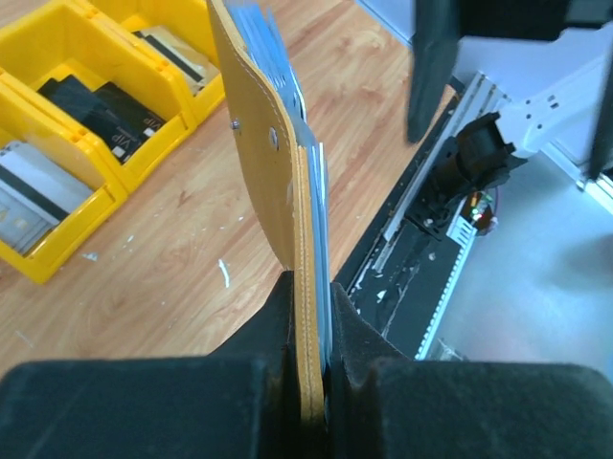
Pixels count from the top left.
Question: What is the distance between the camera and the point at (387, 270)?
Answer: It's about 55.8 centimetres away.

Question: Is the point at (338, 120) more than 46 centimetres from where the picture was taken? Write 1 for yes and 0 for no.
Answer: 1

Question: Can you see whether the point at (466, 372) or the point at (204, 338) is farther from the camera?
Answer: Probably the point at (204, 338).

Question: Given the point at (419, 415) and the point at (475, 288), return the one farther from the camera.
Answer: The point at (475, 288) is farther.

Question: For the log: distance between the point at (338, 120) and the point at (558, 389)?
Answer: They're about 61.6 centimetres apart.

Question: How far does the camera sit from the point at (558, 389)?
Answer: Its depth is about 3.2 centimetres.

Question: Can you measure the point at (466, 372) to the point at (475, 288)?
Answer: Just about 62.3 centimetres.

